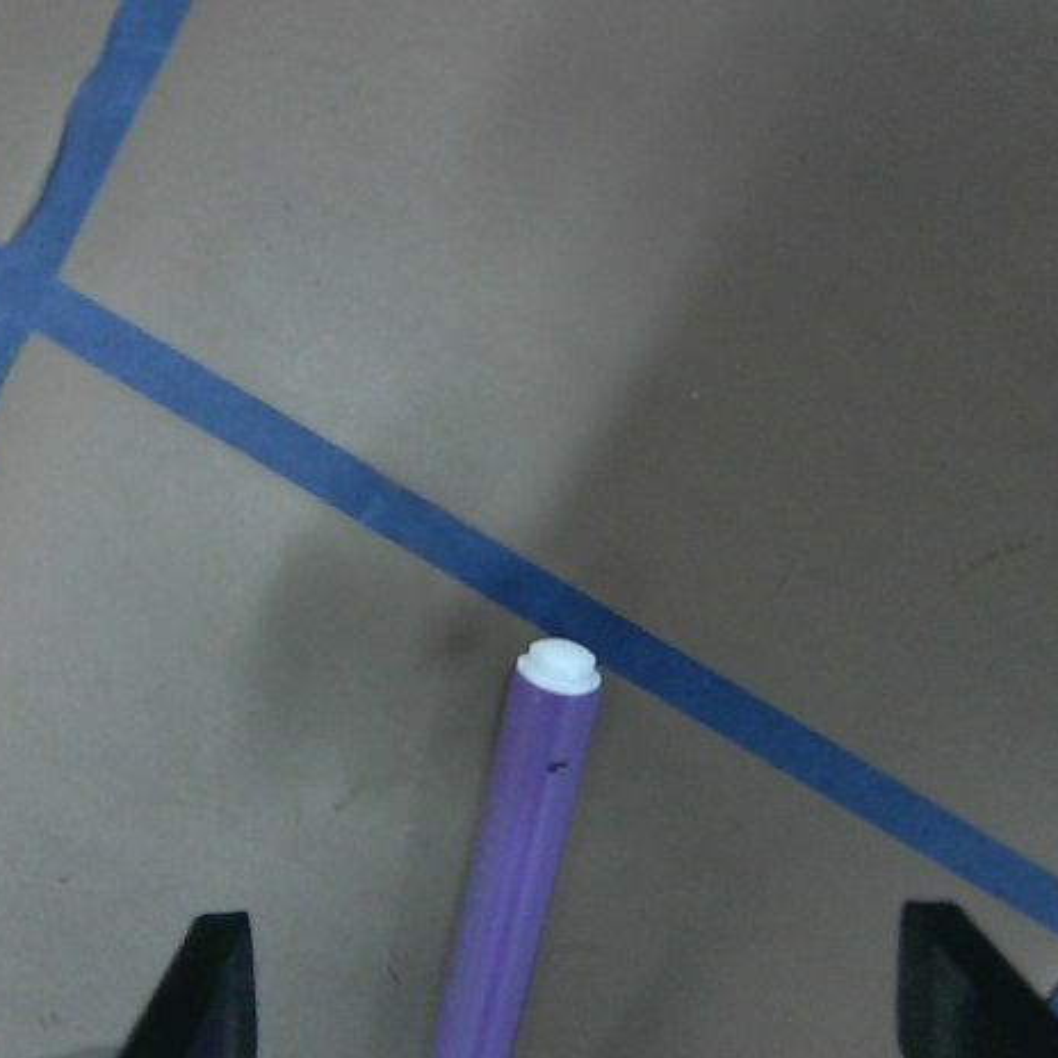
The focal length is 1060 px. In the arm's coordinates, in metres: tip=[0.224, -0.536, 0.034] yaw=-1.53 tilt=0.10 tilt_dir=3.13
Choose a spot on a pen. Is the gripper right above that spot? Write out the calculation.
Pen: at (516, 888)
Spot straight below the gripper: (557, 831)
Gap right in the image ~ -0.008 m
Gap up in the image ~ -0.012 m
Image right, in the arm's axes = (cos(yaw), sin(yaw)) = (cos(-1.53), sin(-1.53)) = (0.041, -0.999)
Image up, in the arm's axes = (-sin(yaw), cos(yaw)) = (0.999, 0.041)
Move = gap right * image right + gap up * image up = -0.008 * (0.041, -0.999) + (-0.012) * (0.999, 0.041) = (-0.012, 0.008) m
Target = tip + move = (0.224, -0.536) + (-0.012, 0.008) = (0.212, -0.528) m
Length of the move = sqrt((-0.012)**2 + 0.008**2) = 0.014 m
Lined up (within 0.02 m)? 0.014 < 0.02, so yes
